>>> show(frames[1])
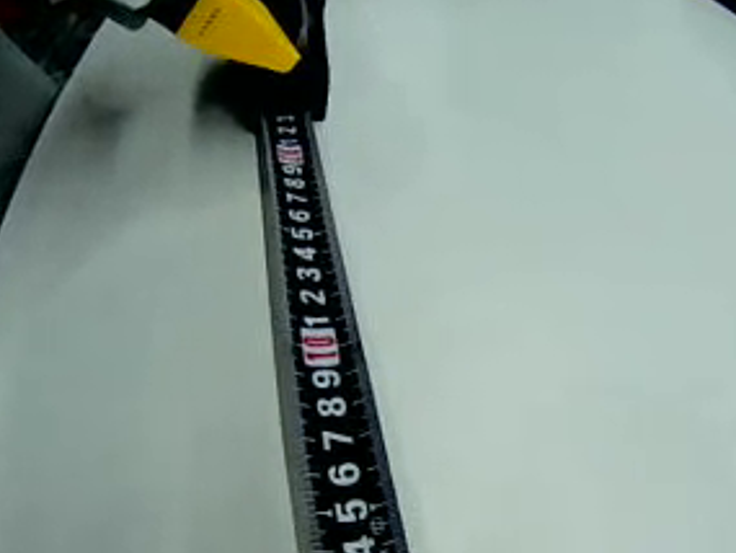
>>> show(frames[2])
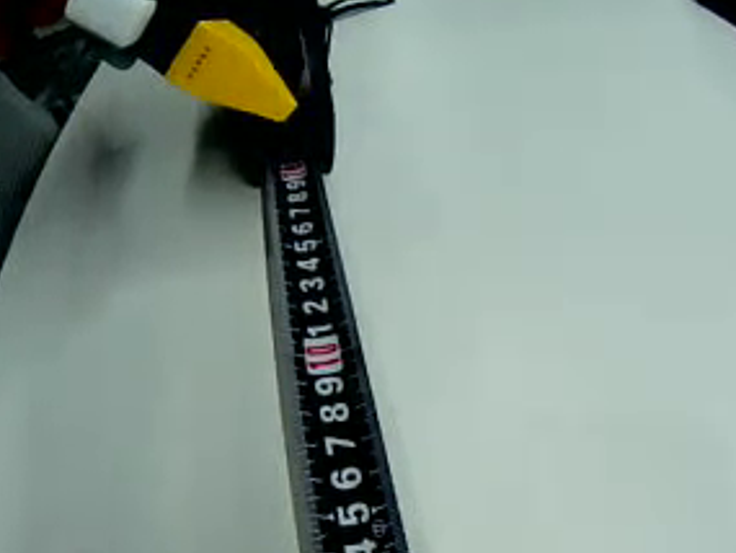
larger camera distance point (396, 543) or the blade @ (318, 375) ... The blade @ (318, 375).
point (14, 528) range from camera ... 5.5 inches.
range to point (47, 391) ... 6.9 inches.
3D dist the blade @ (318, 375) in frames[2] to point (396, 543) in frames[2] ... 2.1 inches.
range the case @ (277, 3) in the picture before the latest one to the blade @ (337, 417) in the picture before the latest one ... 7.1 inches.
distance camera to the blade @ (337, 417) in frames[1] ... 5.7 inches.
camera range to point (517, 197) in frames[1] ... 8.5 inches.
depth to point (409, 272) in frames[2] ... 7.8 inches.
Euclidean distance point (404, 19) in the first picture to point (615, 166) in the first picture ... 7.3 inches.
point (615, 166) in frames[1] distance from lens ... 9.1 inches.
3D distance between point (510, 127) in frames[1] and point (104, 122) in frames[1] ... 8.6 inches.
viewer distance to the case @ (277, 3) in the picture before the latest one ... 8.6 inches.
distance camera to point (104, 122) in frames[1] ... 11.2 inches.
